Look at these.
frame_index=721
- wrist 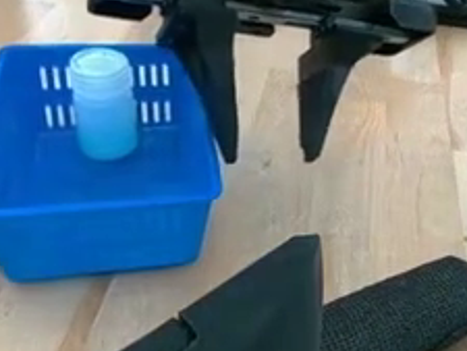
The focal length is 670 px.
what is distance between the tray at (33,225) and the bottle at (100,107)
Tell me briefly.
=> I'd say 108 millimeters.
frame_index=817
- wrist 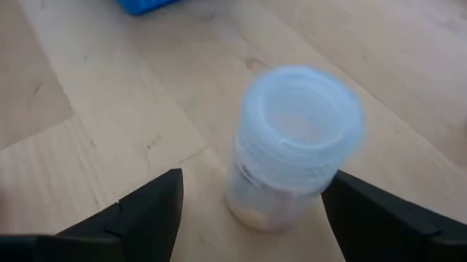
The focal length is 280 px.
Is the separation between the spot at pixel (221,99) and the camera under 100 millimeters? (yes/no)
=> No
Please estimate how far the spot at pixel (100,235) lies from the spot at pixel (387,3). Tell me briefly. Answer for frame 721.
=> Straight line: 190 millimeters.
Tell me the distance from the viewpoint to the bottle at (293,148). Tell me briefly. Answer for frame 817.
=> The camera is 70 millimeters from the bottle at (293,148).
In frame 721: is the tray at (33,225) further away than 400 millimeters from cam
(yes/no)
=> No
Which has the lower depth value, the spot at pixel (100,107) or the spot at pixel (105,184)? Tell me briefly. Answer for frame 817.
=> The spot at pixel (105,184) is closer to the camera.
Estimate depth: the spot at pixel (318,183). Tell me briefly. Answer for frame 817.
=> 80 millimeters, roughly.
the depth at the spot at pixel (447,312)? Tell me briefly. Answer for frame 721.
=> 305 millimeters, roughly.
